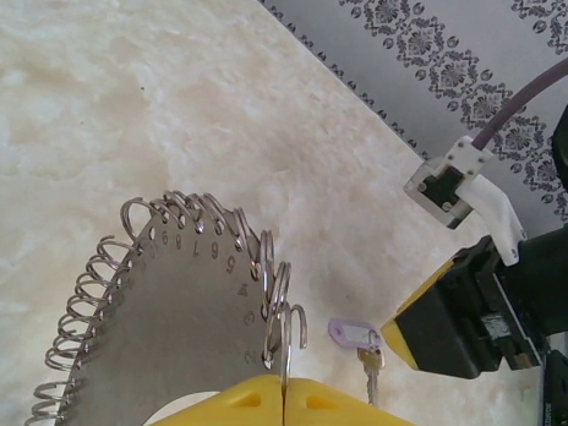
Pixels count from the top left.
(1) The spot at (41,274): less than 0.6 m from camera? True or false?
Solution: true
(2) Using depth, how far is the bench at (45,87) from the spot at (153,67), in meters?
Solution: 0.102 m or so.
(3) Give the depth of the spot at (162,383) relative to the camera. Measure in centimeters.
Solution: 14.5 cm.
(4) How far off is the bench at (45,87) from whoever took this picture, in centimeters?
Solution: The bench at (45,87) sits about 33.5 cm away.
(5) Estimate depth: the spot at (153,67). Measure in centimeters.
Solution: 41.3 cm from the camera.
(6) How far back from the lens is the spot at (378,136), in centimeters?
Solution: 57.3 cm or so.
